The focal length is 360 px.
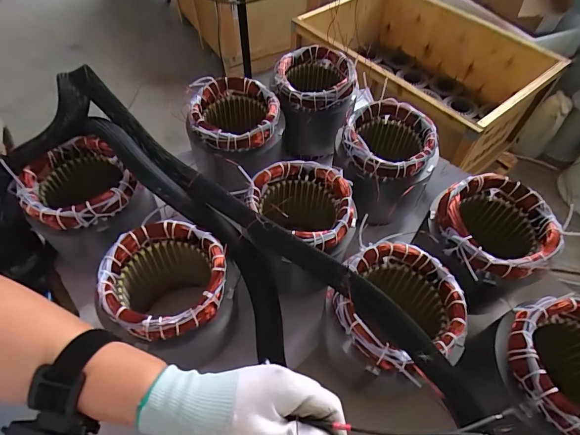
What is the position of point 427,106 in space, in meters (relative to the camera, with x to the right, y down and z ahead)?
(0.405, -0.326, 1.050)

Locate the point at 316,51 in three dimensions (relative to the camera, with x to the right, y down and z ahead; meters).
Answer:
(0.044, -0.279, 0.601)

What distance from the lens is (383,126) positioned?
57.9cm

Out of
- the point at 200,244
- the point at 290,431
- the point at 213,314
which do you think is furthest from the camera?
the point at 200,244

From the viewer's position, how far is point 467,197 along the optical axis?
0.484 m

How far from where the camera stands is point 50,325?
0.909 ft

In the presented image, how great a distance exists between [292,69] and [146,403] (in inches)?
21.91

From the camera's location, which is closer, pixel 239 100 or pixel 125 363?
pixel 125 363

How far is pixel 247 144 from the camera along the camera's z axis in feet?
1.731

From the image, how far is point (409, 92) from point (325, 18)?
48.5 centimetres

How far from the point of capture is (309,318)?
0.525 m

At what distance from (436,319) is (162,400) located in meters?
0.299

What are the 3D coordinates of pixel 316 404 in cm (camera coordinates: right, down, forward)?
(2.0, 13.9, 26.6)

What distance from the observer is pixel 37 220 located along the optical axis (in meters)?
0.444

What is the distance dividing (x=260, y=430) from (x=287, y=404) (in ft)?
0.089

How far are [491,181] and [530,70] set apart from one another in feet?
3.682

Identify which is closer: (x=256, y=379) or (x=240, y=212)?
(x=256, y=379)

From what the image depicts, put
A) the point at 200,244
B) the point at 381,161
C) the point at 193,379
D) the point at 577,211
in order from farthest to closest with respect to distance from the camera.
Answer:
the point at 577,211 > the point at 381,161 > the point at 200,244 > the point at 193,379

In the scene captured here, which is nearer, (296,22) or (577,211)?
(296,22)

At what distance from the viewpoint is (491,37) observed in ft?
4.208

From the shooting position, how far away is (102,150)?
505 millimetres

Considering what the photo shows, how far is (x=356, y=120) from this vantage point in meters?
0.561

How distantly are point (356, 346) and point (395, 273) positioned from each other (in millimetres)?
112
